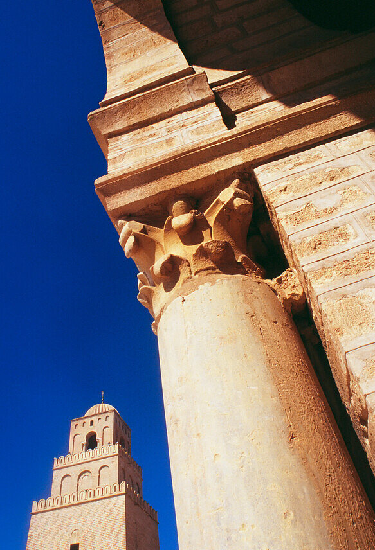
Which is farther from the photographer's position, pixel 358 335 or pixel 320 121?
pixel 320 121

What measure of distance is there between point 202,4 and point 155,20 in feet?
1.30

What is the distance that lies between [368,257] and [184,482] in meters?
0.91

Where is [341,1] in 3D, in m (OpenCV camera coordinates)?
(0.95, -1.69, 2.56)

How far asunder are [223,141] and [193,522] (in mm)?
1623

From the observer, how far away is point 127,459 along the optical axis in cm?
2636

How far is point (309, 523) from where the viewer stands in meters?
1.07

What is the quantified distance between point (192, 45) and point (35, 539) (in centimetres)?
2427

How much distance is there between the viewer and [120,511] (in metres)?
20.6

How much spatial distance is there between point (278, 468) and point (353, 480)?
10.4 inches

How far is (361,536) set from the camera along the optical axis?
112 cm

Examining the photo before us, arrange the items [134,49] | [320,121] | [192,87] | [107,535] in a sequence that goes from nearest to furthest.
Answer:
1. [320,121]
2. [192,87]
3. [134,49]
4. [107,535]

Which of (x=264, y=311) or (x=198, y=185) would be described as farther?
(x=198, y=185)

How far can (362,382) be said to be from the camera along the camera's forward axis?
3.66 ft

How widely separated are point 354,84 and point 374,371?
1.59 m

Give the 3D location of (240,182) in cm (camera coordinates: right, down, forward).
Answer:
(26, -45, 204)

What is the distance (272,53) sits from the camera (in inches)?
101

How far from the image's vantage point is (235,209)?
1930mm

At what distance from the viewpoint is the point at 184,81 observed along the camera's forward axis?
2387 millimetres

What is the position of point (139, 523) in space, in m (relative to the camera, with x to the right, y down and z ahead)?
(-2.47, 12.87, 22.34)

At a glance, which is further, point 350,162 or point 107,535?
point 107,535

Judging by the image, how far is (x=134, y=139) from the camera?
7.84 feet

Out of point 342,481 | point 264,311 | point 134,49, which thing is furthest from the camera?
point 134,49
